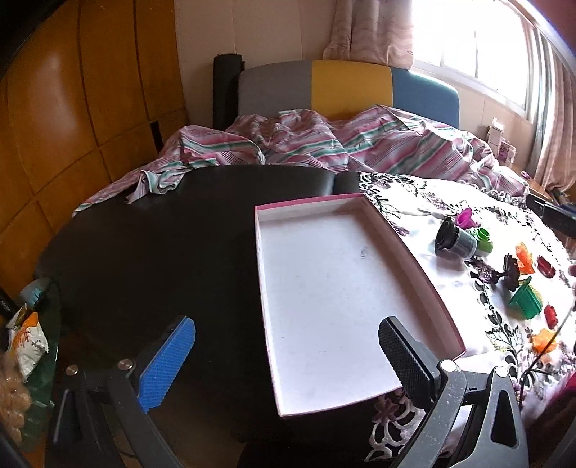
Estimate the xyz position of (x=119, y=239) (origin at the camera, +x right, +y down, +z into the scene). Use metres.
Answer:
(-0.364, -0.027, 0.385)

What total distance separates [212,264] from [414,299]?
282 millimetres

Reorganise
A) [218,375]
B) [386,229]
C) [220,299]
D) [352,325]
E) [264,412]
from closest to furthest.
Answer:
[264,412] → [218,375] → [352,325] → [220,299] → [386,229]

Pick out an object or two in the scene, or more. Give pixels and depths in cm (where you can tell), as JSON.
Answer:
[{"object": "dark round table", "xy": [144, 252], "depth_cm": 34.7}, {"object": "magenta cup", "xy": [466, 218], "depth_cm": 32.4}, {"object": "green cup", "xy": [526, 301]}, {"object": "wooden wardrobe", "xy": [72, 126]}, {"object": "striped quilt", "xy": [324, 144], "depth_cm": 66.3}, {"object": "black cylinder", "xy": [454, 242], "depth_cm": 27.7}]

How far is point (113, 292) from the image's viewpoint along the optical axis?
28.2 cm

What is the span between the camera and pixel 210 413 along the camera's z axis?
167 mm

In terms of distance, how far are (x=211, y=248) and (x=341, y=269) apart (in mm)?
202

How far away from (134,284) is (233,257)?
0.573 ft

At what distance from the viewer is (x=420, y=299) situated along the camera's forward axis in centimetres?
23.4

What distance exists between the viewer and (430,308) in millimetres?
216

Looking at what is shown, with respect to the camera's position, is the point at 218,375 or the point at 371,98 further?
the point at 371,98

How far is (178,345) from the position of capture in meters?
0.087

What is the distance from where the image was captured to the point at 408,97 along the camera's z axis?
2.375ft

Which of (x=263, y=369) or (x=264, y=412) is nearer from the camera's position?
(x=264, y=412)

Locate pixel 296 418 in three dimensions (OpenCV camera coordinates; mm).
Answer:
(10, 155, 164)

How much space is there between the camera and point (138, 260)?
332 millimetres

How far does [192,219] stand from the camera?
1.335 feet

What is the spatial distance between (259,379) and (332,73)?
113.3cm
